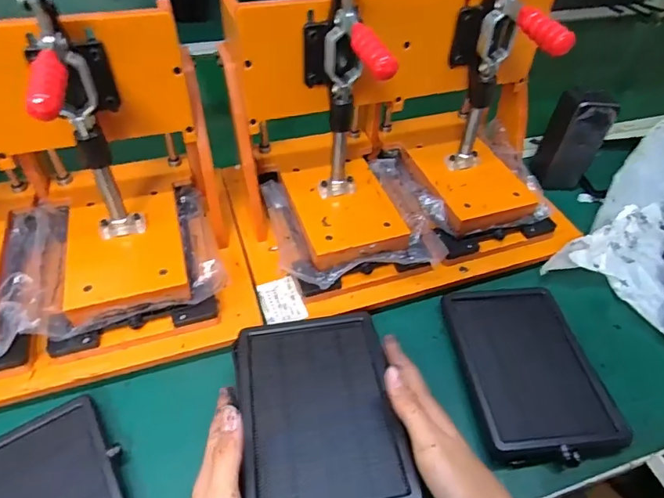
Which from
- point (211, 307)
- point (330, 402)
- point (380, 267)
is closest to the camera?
point (330, 402)

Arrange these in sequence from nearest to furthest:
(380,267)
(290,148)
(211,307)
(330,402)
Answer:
1. (330,402)
2. (211,307)
3. (380,267)
4. (290,148)

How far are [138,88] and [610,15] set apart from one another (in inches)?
44.72

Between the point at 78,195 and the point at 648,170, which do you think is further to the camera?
the point at 648,170

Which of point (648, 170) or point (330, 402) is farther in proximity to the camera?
point (648, 170)

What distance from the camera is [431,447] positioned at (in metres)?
0.31

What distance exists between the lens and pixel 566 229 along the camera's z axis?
0.54 metres

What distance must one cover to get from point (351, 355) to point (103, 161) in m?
0.27

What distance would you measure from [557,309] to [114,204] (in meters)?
0.44

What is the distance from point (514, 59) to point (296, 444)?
0.47 metres

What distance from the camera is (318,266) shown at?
18.40 inches

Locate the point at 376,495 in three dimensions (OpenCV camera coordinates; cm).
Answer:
(3.0, 16.5, 32.2)

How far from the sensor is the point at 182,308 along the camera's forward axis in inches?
17.11

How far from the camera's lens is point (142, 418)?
42.6cm

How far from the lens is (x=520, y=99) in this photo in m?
0.56

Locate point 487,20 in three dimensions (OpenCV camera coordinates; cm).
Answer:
(14.7, -21.5, 43.5)

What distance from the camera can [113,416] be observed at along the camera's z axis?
408 millimetres

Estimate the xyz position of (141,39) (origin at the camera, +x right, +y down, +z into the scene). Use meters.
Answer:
(-0.156, -0.172, 0.381)

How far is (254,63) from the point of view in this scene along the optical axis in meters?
0.42

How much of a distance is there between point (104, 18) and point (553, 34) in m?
0.36

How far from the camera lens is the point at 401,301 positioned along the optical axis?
48.9 centimetres

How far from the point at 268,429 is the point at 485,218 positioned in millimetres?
309
